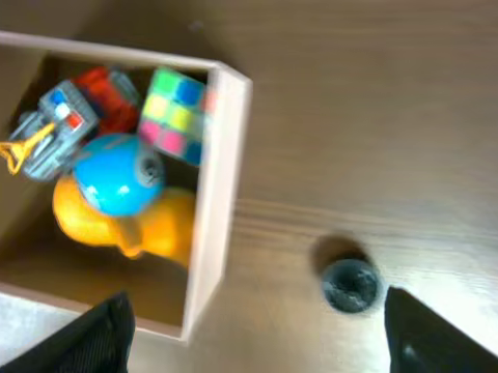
Operator: Please estimate the fingertips' distance from the blue ball seen at column 118, row 171. Answer in cm. Reply in plain English.
Robot: Straight-line range from the fingertips to the blue ball seen at column 118, row 171: 16.9cm.
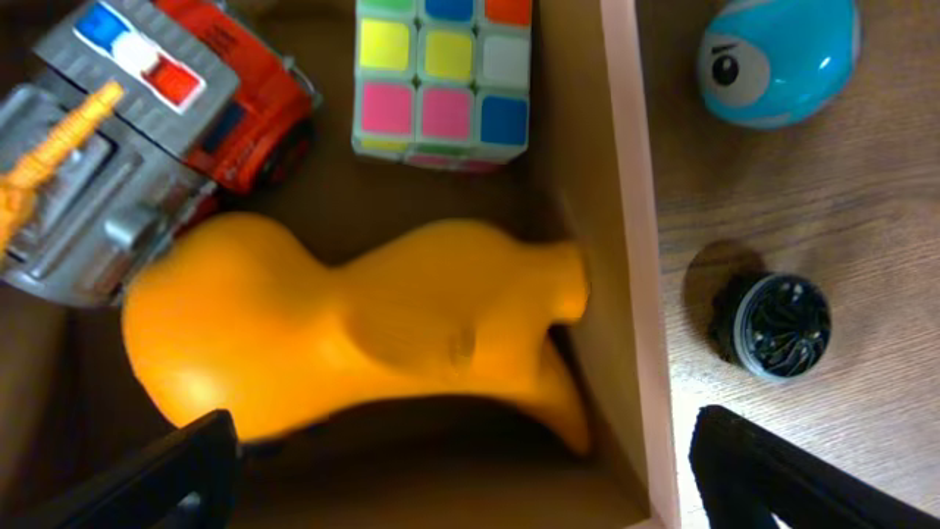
Operator: Please estimate the fingertips' distance from the toy car seen at column 207, row 127. Answer in cm. Reply in plain English.
Robot: Straight-line range from the fingertips to the toy car seen at column 207, row 127: 10.7cm.
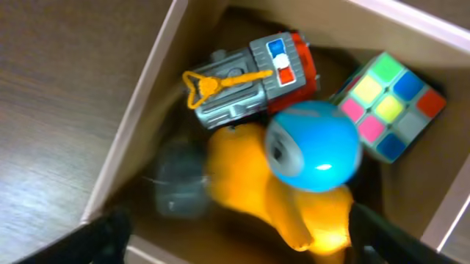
Operator: Please estimate the fingertips' distance from the yellow toy seen at column 307, row 215. Answer in cm. Reply in plain English.
Robot: Straight-line range from the fingertips to the yellow toy seen at column 307, row 215: 8.7cm.
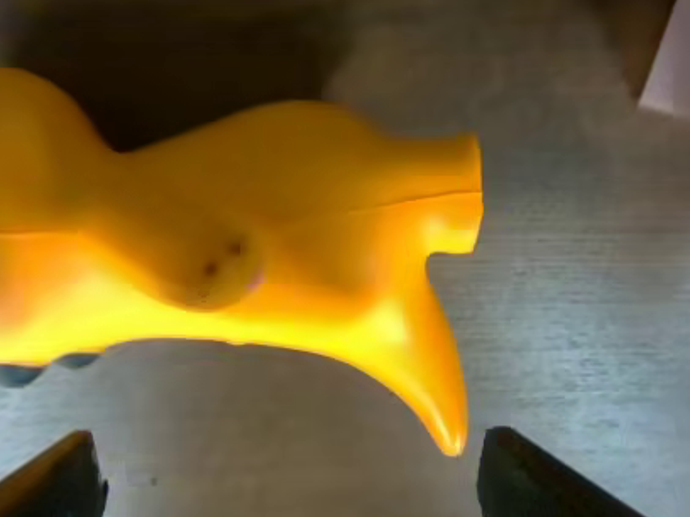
Operator: Please estimate the fingertips' distance from the yellow toy seen at column 48, row 247. Answer in cm. Reply in plain English.
Robot: Straight-line range from the fingertips to the yellow toy seen at column 48, row 247: 6.4cm.
